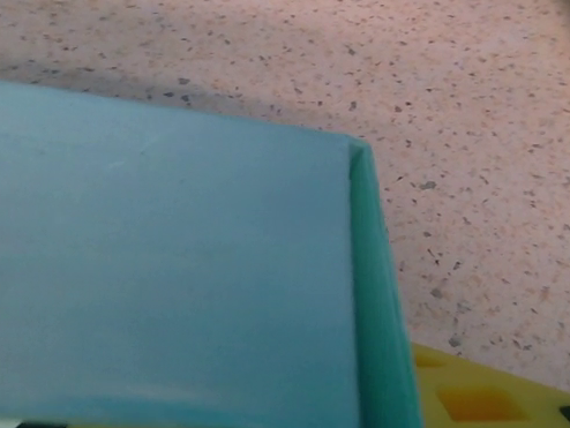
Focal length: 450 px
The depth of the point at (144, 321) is 0.062 metres.
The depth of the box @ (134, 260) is 0.066 metres.
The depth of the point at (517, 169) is 0.189 metres.
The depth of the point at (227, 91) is 0.187 metres.
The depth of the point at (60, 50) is 0.185 metres.
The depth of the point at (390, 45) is 0.211 metres.
